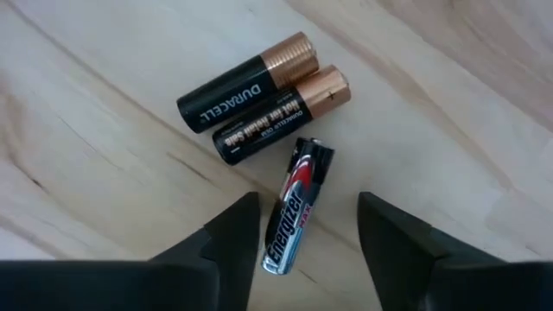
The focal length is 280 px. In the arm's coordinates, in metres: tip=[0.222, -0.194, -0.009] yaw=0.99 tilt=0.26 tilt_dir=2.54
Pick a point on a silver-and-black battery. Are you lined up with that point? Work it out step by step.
Silver-and-black battery: pixel (294, 212)
Where the gripper would land: (308, 204)
Gap right in the picture ≈ -0.006 m
Gap up in the picture ≈ 0.001 m
Picture right, in the arm's axes = (cos(yaw), sin(yaw)) = (cos(0.99), sin(0.99)) = (0.549, 0.836)
Picture up, in the arm's axes = (-sin(yaw), cos(yaw)) = (-0.836, 0.549)
Move = gap right × picture right + gap up × picture up = -0.006 × (0.549, 0.836) + 0.001 × (-0.836, 0.549) = (-0.004, -0.004) m
Goal = tip + move = (0.222, -0.194) + (-0.004, -0.004) = (0.218, -0.198) m
Distance to move = √((-0.004)² + (-0.004)²) = 0.006 m
Lined up (within 0.02 m)? 0.006 < 0.02, so yes
